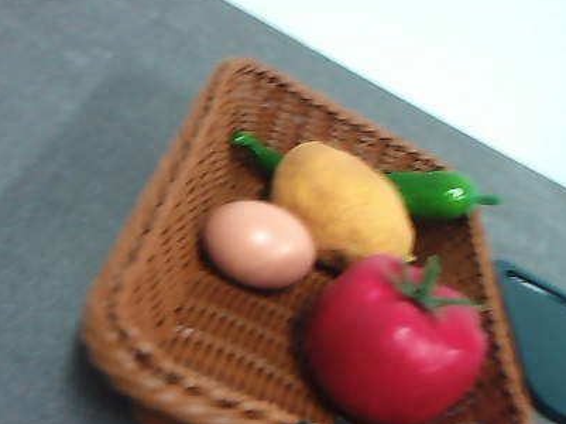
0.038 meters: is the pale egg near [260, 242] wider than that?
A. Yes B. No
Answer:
A.
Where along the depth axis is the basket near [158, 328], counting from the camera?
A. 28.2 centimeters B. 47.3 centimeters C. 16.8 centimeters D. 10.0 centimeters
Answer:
A.
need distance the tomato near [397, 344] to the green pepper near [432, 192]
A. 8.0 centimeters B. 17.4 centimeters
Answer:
B.
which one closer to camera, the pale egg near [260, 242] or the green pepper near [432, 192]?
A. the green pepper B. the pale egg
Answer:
B.
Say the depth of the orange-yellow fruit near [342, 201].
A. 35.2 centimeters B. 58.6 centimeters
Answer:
A.
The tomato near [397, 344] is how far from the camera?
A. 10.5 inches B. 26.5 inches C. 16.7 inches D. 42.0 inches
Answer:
A.
